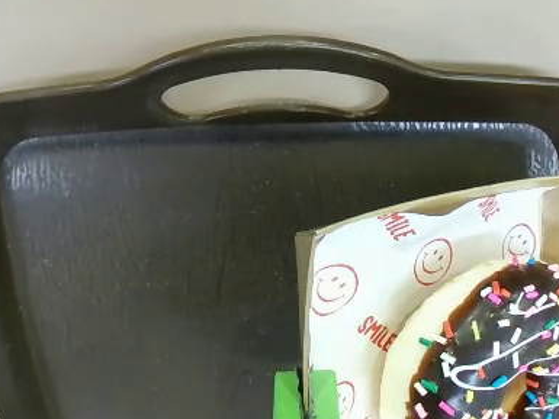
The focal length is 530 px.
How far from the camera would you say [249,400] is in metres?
0.24

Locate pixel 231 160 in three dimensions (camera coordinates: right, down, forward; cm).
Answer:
(-2.0, -2.0, 21.5)

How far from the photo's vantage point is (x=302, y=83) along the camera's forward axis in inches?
8.13

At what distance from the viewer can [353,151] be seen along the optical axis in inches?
8.47

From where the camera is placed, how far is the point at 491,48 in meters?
0.21

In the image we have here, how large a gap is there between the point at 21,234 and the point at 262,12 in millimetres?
143

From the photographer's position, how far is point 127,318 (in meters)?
0.23

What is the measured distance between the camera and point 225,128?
21.3 centimetres

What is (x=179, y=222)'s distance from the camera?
0.22 metres

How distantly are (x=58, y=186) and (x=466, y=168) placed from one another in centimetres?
17.7

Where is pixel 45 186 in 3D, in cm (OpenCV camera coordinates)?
(-10.3, -1.1, 21.6)

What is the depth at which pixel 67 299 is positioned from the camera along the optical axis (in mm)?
229

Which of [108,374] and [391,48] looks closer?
[391,48]

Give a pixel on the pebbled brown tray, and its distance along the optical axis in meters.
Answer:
(157, 254), 0.225 meters

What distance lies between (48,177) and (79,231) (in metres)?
0.03

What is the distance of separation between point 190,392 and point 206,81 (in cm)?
14.5

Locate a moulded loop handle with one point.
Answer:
[273, 96]

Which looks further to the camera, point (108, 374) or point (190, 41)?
point (108, 374)
